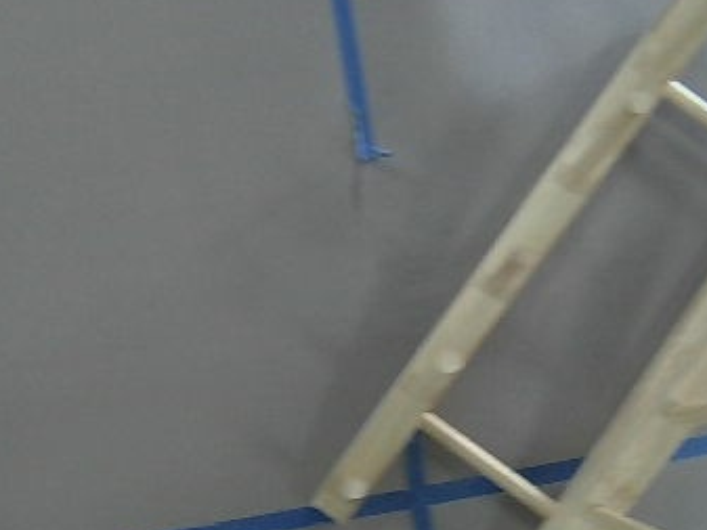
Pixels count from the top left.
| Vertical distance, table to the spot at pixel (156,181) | 0.000 m. |
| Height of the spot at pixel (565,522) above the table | 0.024 m. |
